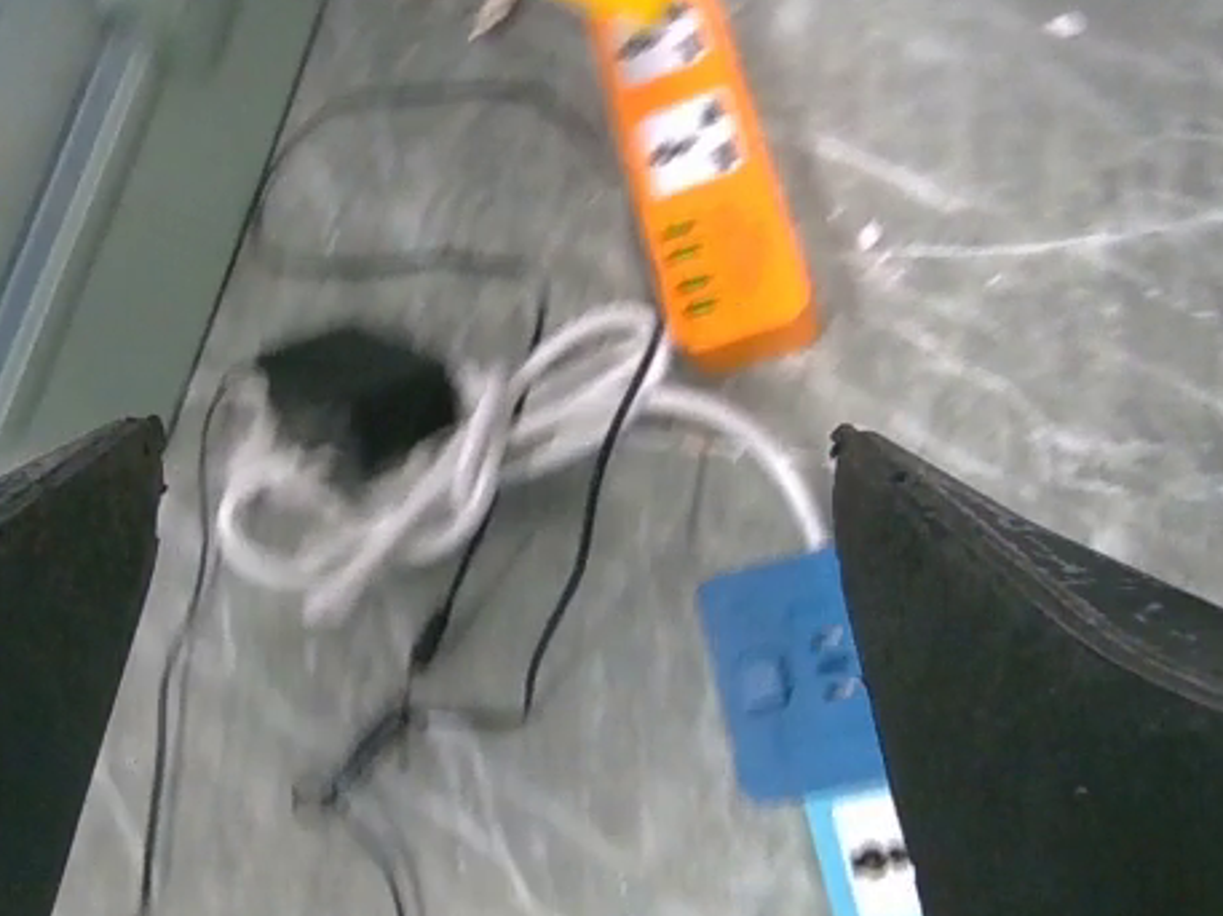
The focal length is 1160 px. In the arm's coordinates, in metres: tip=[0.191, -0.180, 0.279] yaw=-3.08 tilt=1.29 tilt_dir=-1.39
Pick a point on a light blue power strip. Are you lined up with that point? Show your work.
Light blue power strip: at (863, 866)
Spot straight below the gripper: (761, 616)
Gap right in the image ≈ 0.013 m
Gap up in the image ≈ -0.063 m
Image right, in the arm's axes = (cos(yaw), sin(yaw)) = (cos(-3.08), sin(-3.08)) = (-0.998, -0.062)
Image up, in the arm's axes = (-sin(yaw), cos(yaw)) = (0.062, -0.998)
Move = gap right × image right + gap up × image up = 0.013 × (-0.998, -0.062) + (-0.063) × (0.062, -0.998) = (-0.017, 0.062) m
Target = tip + move = (0.191, -0.180) + (-0.017, 0.062) = (0.174, -0.118) m
Length of the move = √((-0.017)² + 0.062²) = 0.064 m
Lined up (within 0.02 m)? 0.064 ≥ 0.02, so no
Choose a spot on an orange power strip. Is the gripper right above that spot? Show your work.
Orange power strip: at (689, 129)
Spot straight below the gripper: (761, 616)
Gap right in the image ≈ -0.028 m
Gap up in the image ≈ 0.183 m
Image right, in the arm's axes = (cos(yaw), sin(yaw)) = (cos(-3.08), sin(-3.08)) = (-0.998, -0.062)
Image up, in the arm's axes = (-sin(yaw), cos(yaw)) = (0.062, -0.998)
Move = gap right × image right + gap up × image up = -0.028 × (-0.998, -0.062) + 0.183 × (0.062, -0.998) = (0.039, -0.181) m
Target = tip + move = (0.191, -0.180) + (0.039, -0.181) = (0.230, -0.361) m
Length of the move = √(0.039² + (-0.181)²) = 0.185 m
Lined up (within 0.02 m)? 0.185 ≥ 0.02, so no
